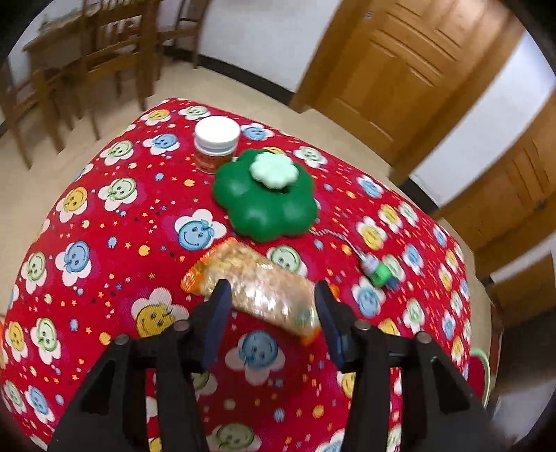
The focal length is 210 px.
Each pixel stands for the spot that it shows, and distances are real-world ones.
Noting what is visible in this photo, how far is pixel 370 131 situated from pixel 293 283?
160.5 cm

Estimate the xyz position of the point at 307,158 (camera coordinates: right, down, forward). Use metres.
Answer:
(0.038, -0.085, 0.242)

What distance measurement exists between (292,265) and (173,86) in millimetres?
1646

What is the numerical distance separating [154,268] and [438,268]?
1.104 ft

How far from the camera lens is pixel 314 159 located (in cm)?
24.5

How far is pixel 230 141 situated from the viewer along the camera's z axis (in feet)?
0.547

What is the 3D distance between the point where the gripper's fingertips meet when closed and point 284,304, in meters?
0.016

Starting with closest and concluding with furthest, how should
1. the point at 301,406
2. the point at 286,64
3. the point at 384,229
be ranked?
the point at 301,406, the point at 384,229, the point at 286,64

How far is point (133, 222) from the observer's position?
14.4 centimetres

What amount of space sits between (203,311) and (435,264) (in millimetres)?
299

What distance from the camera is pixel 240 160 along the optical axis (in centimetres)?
18.0

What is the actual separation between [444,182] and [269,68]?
1463mm

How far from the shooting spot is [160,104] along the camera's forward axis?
0.224 m

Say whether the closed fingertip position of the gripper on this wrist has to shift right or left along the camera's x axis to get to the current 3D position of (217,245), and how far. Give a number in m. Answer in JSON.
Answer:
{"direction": "left", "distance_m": 0.045}

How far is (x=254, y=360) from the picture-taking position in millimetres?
126

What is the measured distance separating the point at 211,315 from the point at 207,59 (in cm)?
201.1

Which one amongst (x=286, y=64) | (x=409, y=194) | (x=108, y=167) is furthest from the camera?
(x=409, y=194)

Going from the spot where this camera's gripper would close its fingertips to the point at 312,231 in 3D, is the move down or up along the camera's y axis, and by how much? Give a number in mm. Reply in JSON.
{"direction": "up", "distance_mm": 33}

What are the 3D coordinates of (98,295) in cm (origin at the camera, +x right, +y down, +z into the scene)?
(-12.8, 4.7, 10.9)

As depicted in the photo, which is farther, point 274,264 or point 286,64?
point 286,64

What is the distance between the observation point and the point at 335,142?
133.5 centimetres

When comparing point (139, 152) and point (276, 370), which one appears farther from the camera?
point (139, 152)

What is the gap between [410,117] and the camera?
3.627 feet

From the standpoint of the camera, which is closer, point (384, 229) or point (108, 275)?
point (108, 275)

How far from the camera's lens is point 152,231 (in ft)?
0.482

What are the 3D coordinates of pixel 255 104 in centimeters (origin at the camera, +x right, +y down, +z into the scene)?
(-13.5, -86.1, 128.2)

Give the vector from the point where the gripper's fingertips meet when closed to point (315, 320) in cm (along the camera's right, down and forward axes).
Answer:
(2.8, 2.8, 0.6)
